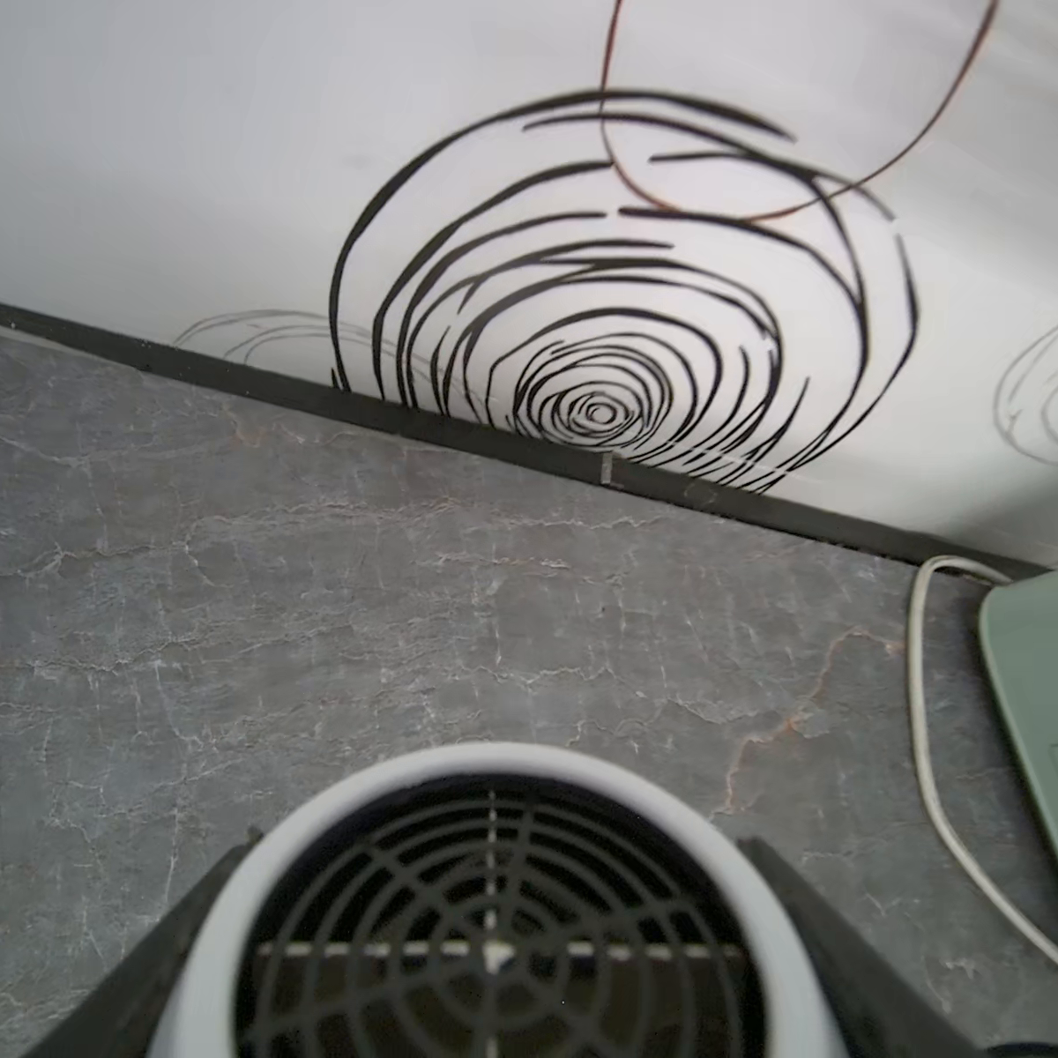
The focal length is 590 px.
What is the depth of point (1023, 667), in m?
0.362
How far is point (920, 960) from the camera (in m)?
0.318
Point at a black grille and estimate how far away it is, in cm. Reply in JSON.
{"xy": [494, 916], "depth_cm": 7.1}
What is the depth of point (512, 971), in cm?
6.6
